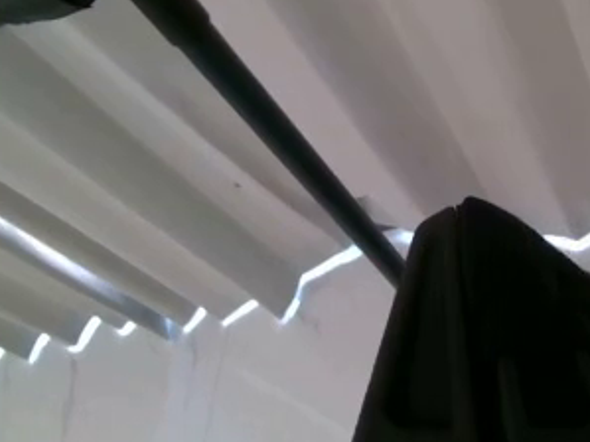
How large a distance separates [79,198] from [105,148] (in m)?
0.168

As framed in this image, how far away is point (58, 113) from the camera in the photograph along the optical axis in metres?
1.185

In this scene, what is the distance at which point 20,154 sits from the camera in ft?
4.251

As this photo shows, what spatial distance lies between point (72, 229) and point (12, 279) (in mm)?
301

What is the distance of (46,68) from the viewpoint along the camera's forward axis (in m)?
1.173

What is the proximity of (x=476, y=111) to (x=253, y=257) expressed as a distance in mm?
638

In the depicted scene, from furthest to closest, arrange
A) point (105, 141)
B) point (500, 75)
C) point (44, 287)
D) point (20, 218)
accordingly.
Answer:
point (44, 287) → point (20, 218) → point (105, 141) → point (500, 75)

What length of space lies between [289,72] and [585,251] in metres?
0.686

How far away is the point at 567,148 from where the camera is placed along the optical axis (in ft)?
3.956

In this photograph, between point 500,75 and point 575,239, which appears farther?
point 575,239

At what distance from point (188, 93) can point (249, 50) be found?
0.192 m

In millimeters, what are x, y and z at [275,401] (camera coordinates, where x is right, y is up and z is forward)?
(-39, -402, 1446)

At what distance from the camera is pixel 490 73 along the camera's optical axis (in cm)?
106.4

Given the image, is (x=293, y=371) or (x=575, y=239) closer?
(x=575, y=239)

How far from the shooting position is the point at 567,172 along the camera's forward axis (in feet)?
4.128

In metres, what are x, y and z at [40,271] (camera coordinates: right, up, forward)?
(-0.583, -0.120, 1.620)

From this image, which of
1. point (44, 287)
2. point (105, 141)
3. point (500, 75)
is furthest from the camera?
point (44, 287)

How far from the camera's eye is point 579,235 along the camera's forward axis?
127.3cm

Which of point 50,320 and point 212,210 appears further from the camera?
point 50,320

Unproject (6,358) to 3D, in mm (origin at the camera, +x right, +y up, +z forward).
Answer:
(-821, -401, 2015)

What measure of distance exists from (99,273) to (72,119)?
493 millimetres

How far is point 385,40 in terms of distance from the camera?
1020 millimetres

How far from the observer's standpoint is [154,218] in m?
1.422
